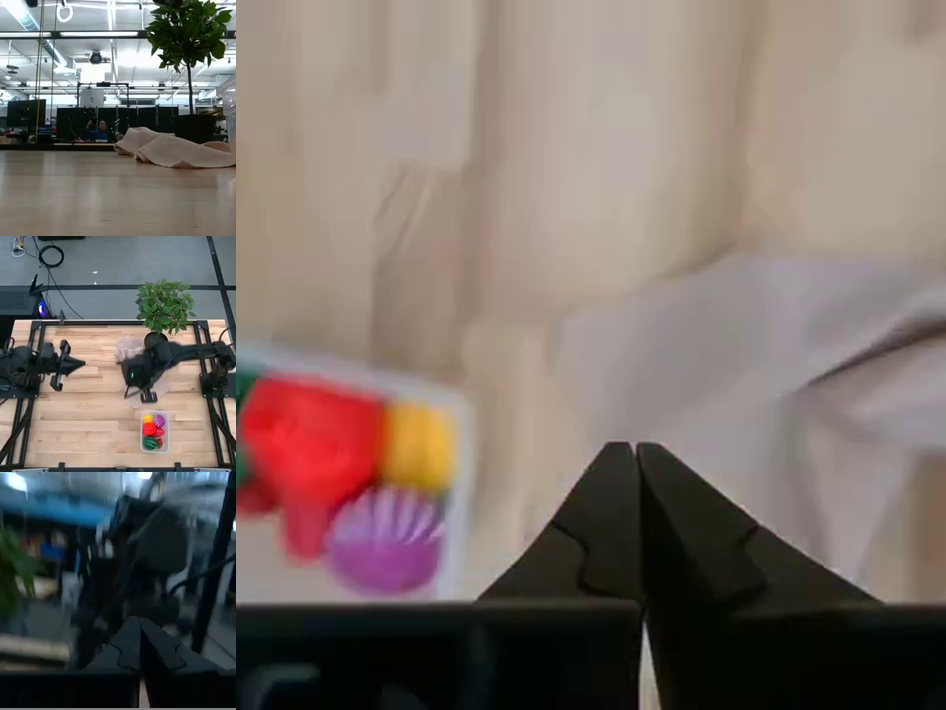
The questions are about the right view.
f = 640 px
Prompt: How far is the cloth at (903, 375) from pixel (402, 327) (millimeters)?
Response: 246

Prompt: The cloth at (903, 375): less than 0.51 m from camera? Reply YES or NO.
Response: YES

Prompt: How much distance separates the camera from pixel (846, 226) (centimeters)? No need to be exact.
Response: 32

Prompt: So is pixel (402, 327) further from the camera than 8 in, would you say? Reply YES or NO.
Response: YES

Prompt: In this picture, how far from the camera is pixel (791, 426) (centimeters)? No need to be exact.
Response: 33

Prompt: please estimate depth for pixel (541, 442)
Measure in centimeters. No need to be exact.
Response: 34

